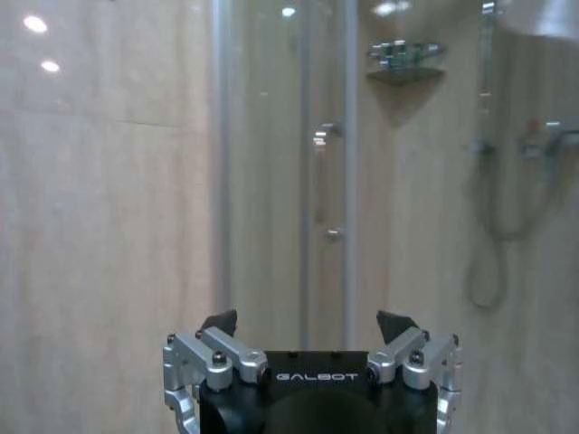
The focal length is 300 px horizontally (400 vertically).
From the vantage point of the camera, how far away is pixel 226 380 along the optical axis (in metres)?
0.131

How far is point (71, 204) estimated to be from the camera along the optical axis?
66.2 cm

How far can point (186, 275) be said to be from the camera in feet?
2.677

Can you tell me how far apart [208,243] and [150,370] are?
0.955ft

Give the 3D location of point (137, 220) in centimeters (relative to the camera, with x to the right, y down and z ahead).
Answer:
(-39.2, -0.4, 73.7)

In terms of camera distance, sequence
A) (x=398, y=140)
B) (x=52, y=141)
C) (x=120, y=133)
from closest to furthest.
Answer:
(x=52, y=141) < (x=120, y=133) < (x=398, y=140)

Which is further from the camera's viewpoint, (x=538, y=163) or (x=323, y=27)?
(x=538, y=163)

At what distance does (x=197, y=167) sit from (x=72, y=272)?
344 mm

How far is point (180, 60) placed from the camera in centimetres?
77.5

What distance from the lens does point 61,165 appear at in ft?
2.126

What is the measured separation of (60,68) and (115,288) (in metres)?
0.390

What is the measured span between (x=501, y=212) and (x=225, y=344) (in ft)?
3.731

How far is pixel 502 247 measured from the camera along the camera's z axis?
1006 mm

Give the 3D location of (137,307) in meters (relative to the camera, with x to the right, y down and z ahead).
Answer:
(-0.398, 0.164, 0.751)

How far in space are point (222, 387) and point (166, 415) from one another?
81.2cm

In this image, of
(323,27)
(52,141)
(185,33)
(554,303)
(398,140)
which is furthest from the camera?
(398,140)

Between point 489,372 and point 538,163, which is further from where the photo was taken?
point 489,372

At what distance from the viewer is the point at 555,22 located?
443mm

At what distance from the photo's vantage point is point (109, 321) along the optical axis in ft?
2.354

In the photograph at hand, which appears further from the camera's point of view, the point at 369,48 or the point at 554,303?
the point at 369,48

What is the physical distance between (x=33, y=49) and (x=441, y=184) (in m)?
1.262

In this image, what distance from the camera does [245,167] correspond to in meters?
0.834

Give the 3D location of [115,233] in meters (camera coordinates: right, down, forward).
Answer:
(-0.432, 0.021, 0.713)
